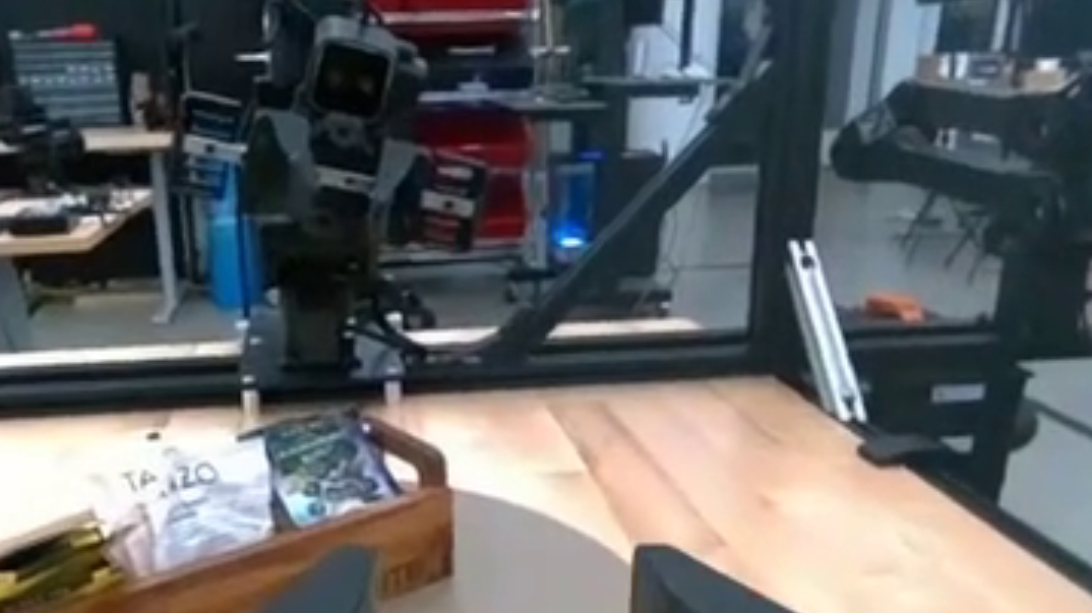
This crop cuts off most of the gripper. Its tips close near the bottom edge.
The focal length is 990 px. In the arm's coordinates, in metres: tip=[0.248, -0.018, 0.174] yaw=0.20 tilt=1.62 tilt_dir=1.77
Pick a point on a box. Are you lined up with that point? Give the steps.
Box: pixel (154, 599)
Going straight down, the gripper lands: below the image
Gap right in the image ≈ -0.123 m
Gap up in the image ≈ 0.261 m
Image right, in the arm's axes = (cos(yaw), sin(yaw)) = (cos(0.20), sin(0.20)) = (0.980, 0.199)
Image up, in the arm's axes = (-sin(yaw), cos(yaw)) = (-0.199, 0.980)
Move = gap right × image right + gap up × image up = -0.123 × (0.980, 0.199) + 0.261 × (-0.199, 0.980) = (-0.172, 0.231) m
Target = tip + move = (0.248, -0.018) + (-0.172, 0.231) = (0.076, 0.213) m
Length of the move = √((-0.172)² + 0.231²) = 0.288 m
Lined up (within 0.02 m)? 0.288 ≥ 0.02, so no
